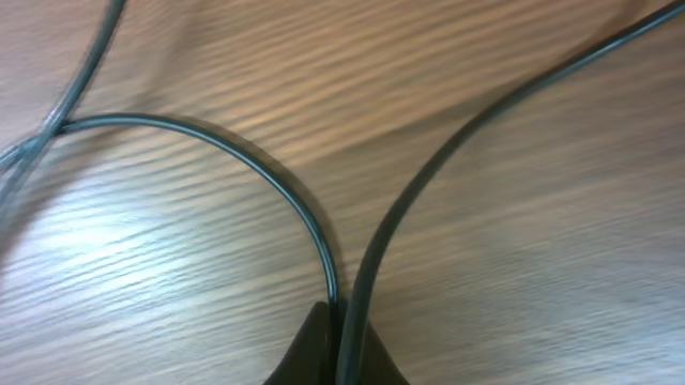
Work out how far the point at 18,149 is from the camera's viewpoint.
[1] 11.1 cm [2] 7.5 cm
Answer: 1
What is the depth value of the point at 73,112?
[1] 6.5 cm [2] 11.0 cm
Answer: 2
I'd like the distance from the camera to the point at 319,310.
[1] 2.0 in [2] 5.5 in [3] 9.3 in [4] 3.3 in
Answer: 4
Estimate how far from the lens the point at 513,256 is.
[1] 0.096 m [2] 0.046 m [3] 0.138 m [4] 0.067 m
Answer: 1
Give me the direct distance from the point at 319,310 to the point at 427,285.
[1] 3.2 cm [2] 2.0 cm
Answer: 1
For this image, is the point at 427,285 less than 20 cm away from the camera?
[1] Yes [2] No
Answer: 1
